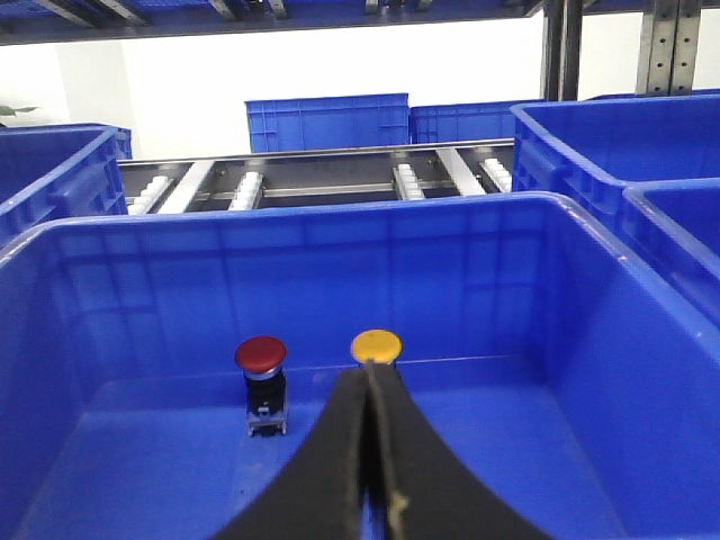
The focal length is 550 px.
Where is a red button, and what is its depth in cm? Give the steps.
Position in the image: (261, 353)
Edge pixels: (239, 365), (282, 343)
Span in pixels = sqrt((282 - 239)^2 + (365 - 343)^2) = 48 px
Actual span: about 3.6 cm
Distance from the camera = focal length * actual span / span in pixels = 550 * 3.6 / 48 = 41.2 cm
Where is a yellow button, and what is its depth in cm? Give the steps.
Position in the image: (378, 345)
Edge pixels: (351, 346), (402, 346)
Span in pixels = 402 - 351 = 51 px
Actual span: about 3.8 cm
Distance from the camera = focal length * actual span / span in pixels = 550 * 3.8 / 51 = 41.0 cm
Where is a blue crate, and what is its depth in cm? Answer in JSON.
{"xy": [556, 362], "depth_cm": 46.0}
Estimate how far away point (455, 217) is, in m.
0.46
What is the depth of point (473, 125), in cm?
187.4
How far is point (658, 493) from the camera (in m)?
0.32
